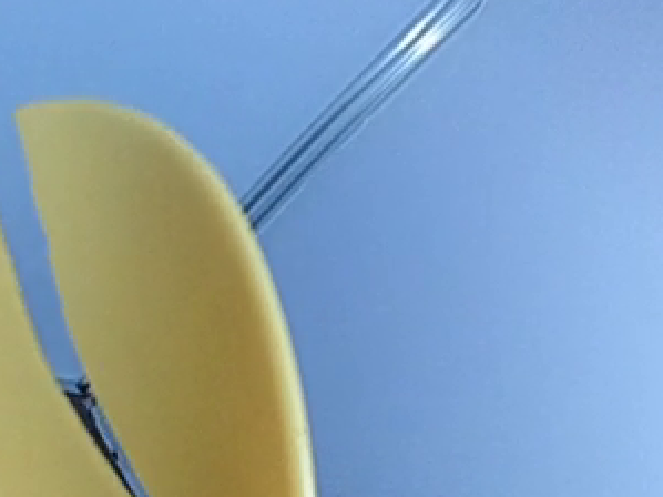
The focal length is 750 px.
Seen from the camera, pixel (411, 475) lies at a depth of 764 millimetres.
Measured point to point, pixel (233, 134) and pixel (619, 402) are 504 millimetres apart.
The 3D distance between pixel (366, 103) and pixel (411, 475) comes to 440 millimetres.
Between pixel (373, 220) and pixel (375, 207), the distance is 17 millimetres.
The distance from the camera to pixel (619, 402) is 689 millimetres.
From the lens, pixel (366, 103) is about 898 millimetres away.
